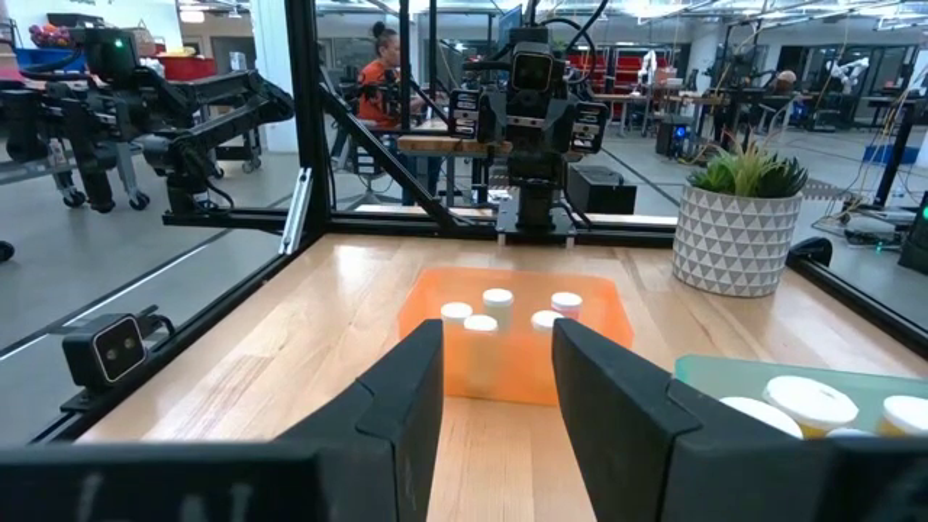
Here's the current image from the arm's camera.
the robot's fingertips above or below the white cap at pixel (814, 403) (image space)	above
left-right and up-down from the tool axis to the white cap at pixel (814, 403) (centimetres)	right by 20.1 and down by 12.3
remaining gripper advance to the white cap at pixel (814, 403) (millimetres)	138
